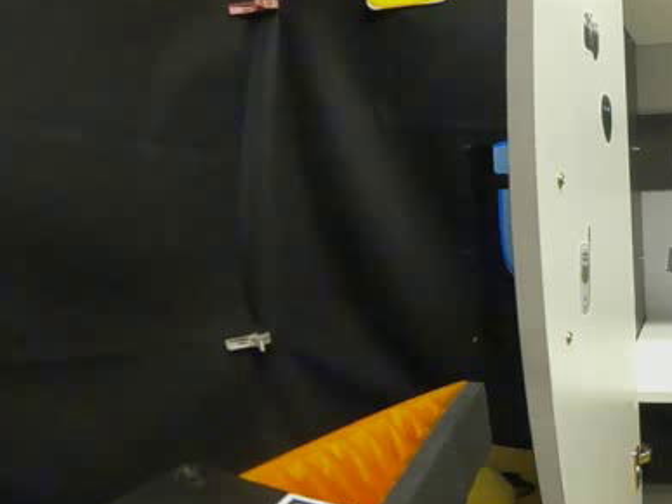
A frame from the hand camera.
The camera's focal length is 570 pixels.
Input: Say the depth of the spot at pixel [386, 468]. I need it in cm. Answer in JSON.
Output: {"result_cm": 11.9}
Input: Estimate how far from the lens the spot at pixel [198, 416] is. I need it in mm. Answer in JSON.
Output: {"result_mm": 998}
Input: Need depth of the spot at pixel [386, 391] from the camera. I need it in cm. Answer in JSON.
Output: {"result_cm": 95.0}
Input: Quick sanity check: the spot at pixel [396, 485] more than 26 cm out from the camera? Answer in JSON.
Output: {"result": false}
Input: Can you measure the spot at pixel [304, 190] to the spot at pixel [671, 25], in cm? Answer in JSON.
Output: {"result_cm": 65.2}
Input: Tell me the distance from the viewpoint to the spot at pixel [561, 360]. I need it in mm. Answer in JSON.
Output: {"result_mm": 257}
